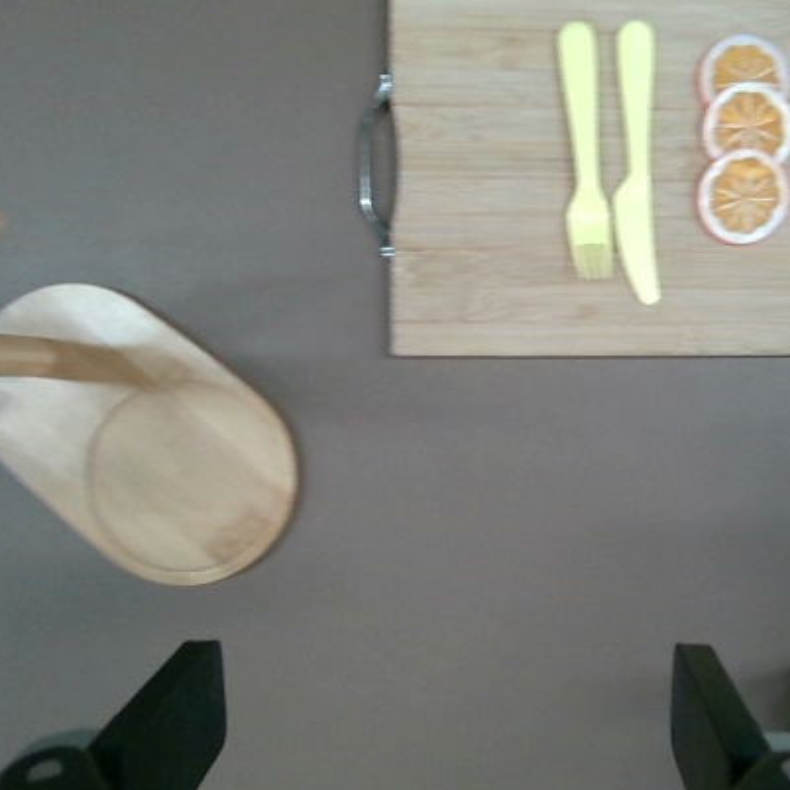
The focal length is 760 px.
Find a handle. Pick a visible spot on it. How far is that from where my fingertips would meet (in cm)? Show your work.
Where the fingertips would meet: pixel (447, 687), depth: about 16.4 cm
Handle: pixel (578, 52), depth: about 46.4 cm
Forward = object depth - fingertip depth = 46.4 - 16.4 = 30.0 cm
Right of the fingertips: about 6.1 cm
Down from the fingertips: about -27.5 cm
Total distance = sqrt(forward^2 + right^2 + down^2) = sqrt(30.0^2 + 6.1^2 + (-27.5)^2) = 41.2 cm
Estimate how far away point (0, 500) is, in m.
0.478
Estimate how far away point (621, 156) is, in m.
0.471
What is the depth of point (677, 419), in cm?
49.6
